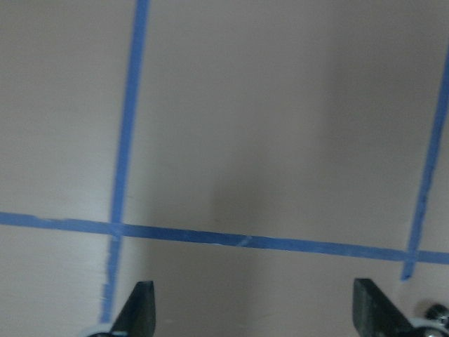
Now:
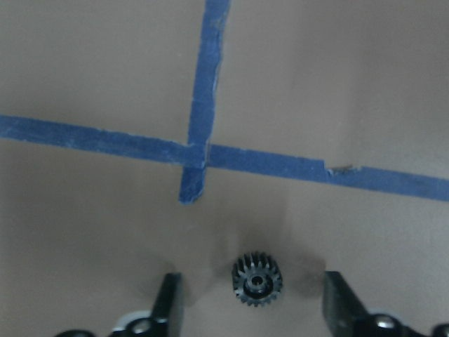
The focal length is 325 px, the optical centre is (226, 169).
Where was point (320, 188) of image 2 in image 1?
out of view
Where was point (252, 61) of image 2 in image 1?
out of view
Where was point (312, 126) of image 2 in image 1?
out of view
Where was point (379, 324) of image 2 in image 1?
on the gripper
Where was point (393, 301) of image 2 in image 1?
out of view
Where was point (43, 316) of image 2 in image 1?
out of view
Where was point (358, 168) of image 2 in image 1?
out of view
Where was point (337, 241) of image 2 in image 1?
out of view
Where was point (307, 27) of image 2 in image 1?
out of view
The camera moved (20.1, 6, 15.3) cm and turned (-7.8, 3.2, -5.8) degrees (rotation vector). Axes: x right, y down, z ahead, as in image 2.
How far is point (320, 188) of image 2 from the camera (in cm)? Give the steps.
Match in image 1: out of view, so can't triangulate
Estimated depth ≈ 14.3 cm
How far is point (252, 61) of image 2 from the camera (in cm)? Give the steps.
Match in image 1: out of view, so can't triangulate
Estimated depth ≈ 13.1 cm
